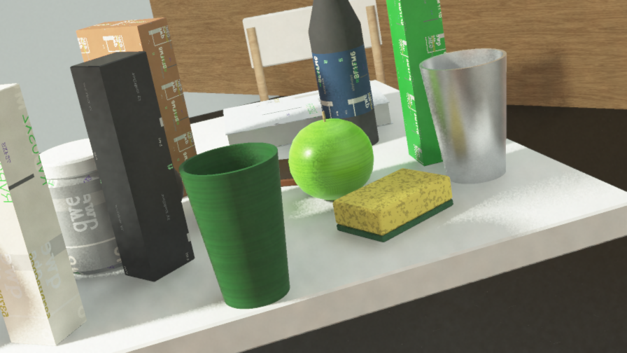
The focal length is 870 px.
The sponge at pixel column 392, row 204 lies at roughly 734 mm from the camera.
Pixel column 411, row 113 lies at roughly 896 mm from the camera.
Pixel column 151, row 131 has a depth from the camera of 723 mm.
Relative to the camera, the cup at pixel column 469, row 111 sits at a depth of 796 mm.
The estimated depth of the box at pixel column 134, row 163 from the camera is 711 mm.
